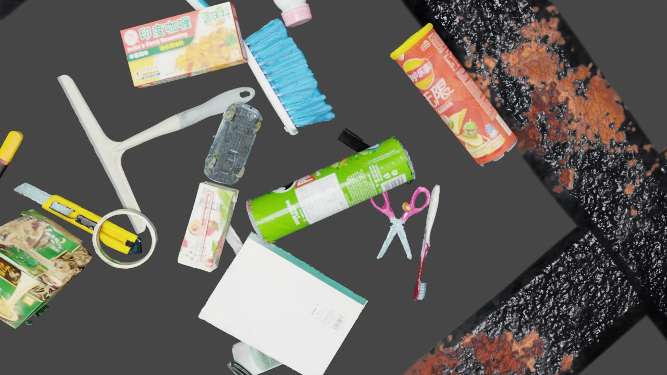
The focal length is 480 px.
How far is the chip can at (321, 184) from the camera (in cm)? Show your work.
Edge pixels: (252, 225), (409, 155)
True size across the view ≈ 24.7 cm
Size in the image = √((409 − 252)² + (225 − 155)²) = 172 px
Distance = focal length × true size / size in the image = 480 × 24.7 / 172 = 68.9 cm
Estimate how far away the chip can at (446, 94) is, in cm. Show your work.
Edge pixels: (409, 38), (503, 155)
True size across the view ≈ 22.1 cm
Size in the image = √((503 − 409)² + (155 − 38)²) = 150 px
Distance = focal length × true size / size in the image = 480 × 22.1 / 150 = 70.7 cm
